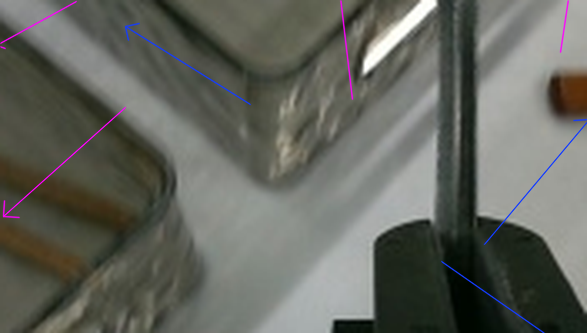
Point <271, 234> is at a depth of 24 cm.
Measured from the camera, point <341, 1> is 27 cm away.
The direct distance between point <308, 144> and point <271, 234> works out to 3 cm.
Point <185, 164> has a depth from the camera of 24 cm.
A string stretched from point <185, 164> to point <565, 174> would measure 13 cm.
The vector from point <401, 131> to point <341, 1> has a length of 5 cm.
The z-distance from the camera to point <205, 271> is 23 cm.
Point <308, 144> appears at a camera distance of 23 cm.
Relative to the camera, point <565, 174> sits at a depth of 24 cm.
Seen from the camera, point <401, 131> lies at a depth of 25 cm.
